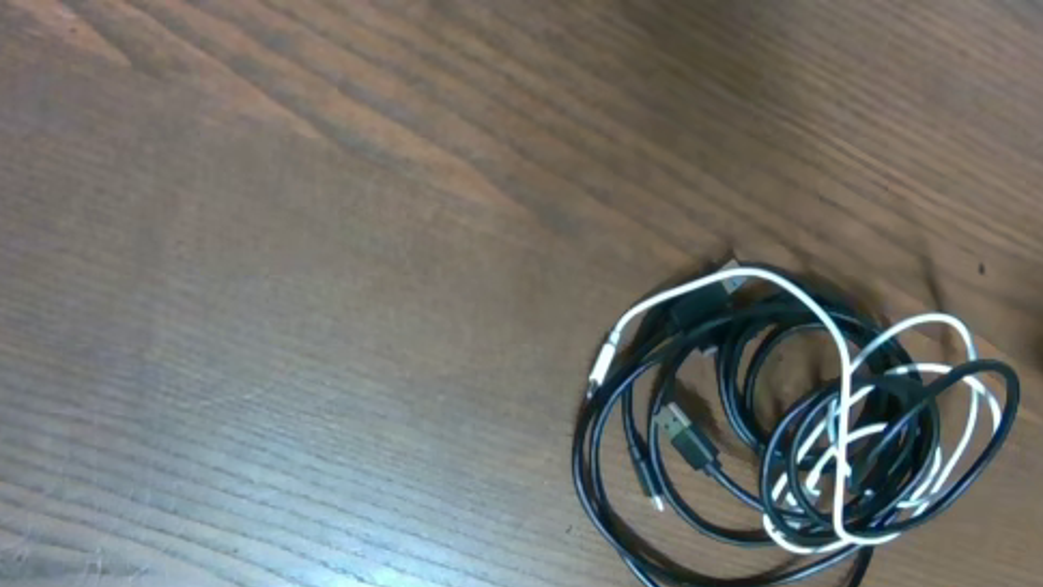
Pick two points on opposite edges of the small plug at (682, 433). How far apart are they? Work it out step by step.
Actual size ≈ 3.4 cm
Endpoints: (660, 409), (710, 463)
Size in pixels = √((710 - 660)² + (463 - 409)²) = 74 px
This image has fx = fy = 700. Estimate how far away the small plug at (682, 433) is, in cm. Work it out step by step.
Depth = focal length · actual size / size in pixels = 700 · 3.4 / 74 = 32.2 cm
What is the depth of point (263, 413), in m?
0.278
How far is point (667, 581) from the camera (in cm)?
32.5
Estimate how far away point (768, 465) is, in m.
0.325
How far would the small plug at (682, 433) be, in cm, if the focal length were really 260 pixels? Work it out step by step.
Depth = focal length · actual size / size in pixels = 260 · 3.4 / 74 = 11.9 cm
